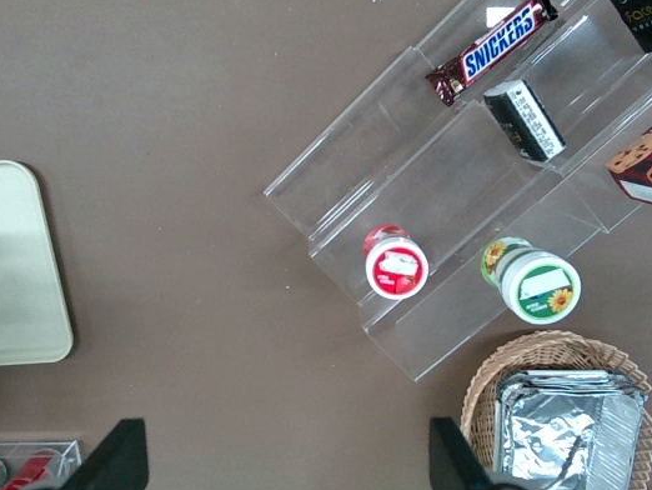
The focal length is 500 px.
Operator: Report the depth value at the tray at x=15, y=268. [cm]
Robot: about 62.0 centimetres
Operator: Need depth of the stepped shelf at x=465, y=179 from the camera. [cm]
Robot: about 58.3 centimetres
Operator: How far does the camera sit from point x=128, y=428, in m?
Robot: about 0.128 metres
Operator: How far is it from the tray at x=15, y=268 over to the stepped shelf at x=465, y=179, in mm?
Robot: about 562 millimetres
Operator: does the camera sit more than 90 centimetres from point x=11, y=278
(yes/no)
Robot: no
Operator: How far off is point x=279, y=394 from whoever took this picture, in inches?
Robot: about 25.7 inches
